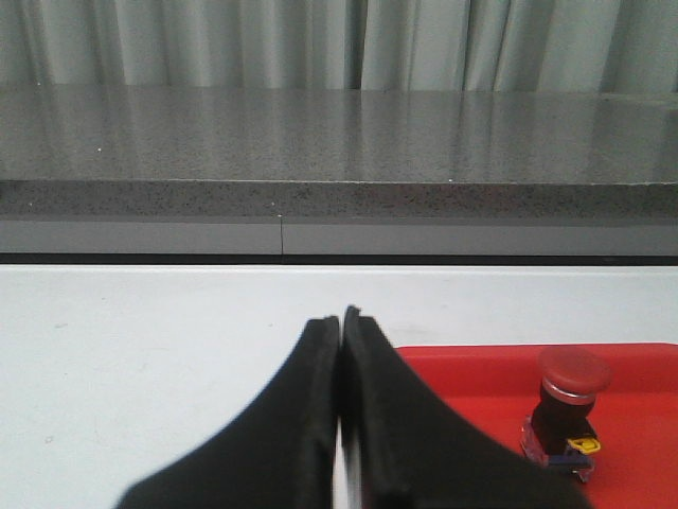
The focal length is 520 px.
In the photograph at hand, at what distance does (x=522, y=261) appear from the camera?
582mm

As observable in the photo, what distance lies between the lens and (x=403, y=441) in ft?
0.223

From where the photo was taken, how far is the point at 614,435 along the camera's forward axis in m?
0.347

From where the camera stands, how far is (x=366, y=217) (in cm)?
54.9

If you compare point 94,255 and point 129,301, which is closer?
point 129,301

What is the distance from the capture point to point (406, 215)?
0.546 metres

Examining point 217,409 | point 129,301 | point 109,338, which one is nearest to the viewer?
point 217,409

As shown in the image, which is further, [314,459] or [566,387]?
[566,387]

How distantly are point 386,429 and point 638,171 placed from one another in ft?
1.973

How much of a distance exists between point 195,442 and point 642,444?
0.290 m

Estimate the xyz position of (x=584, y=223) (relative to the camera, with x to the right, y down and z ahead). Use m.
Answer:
(0.262, -0.008, 0.561)

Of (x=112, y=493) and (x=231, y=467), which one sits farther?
(x=112, y=493)

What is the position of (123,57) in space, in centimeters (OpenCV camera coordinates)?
(-41.8, -33.4, 101.2)

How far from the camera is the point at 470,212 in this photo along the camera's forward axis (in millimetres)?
545

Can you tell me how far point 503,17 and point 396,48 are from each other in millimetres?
206

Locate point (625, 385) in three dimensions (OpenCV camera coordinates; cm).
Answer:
(20.8, 11.2, 38.1)

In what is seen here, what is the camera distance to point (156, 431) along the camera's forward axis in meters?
0.350

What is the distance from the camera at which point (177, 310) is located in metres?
0.486

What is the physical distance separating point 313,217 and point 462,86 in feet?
2.034

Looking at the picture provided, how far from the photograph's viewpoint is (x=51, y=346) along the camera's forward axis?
43.4 cm

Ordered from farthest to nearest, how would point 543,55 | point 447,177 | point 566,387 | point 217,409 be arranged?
point 543,55 > point 447,177 > point 217,409 > point 566,387

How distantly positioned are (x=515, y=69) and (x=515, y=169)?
551 mm

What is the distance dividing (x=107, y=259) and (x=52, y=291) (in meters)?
0.070
